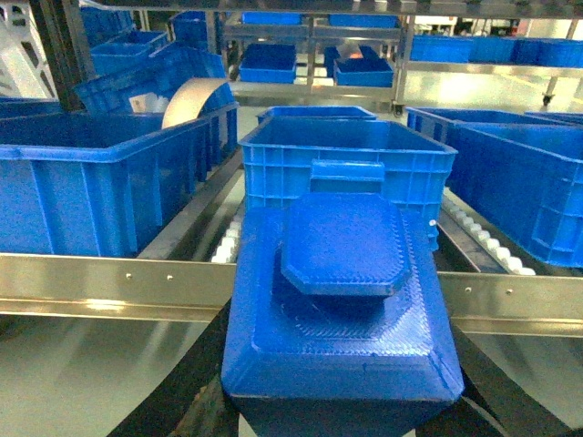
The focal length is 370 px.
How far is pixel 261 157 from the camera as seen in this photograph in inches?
20.94

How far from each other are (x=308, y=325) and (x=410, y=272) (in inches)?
0.78

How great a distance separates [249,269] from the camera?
0.234 ft

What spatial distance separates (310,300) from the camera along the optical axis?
0.066m

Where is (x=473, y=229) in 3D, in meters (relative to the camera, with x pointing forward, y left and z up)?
(0.725, -0.341, -0.004)

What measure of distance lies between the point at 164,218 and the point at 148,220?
0.059 m

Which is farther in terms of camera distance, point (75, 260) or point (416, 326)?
point (75, 260)

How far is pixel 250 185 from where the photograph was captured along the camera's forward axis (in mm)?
551

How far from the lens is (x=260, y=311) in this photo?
6.5 cm

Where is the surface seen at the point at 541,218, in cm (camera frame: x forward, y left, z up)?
(56.8, -37.4, 1.6)

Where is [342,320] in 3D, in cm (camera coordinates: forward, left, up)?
(6.5, -0.7, -1.6)

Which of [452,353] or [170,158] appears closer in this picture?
[452,353]

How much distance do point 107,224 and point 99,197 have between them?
0.039m

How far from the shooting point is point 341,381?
0.205 feet

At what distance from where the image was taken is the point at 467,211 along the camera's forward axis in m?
0.875

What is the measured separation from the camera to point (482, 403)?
0.061 metres

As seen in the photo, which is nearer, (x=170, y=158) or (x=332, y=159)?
(x=332, y=159)

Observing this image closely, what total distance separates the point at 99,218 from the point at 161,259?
0.096 meters

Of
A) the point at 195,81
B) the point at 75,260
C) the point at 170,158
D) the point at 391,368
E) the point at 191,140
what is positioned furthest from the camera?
the point at 195,81

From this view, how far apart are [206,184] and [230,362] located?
2.768 feet

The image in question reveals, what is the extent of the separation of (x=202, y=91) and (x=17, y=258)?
21.53 inches

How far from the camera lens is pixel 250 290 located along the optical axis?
68 millimetres

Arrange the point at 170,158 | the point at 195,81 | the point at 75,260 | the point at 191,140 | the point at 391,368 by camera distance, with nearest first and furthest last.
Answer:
the point at 391,368, the point at 75,260, the point at 170,158, the point at 191,140, the point at 195,81
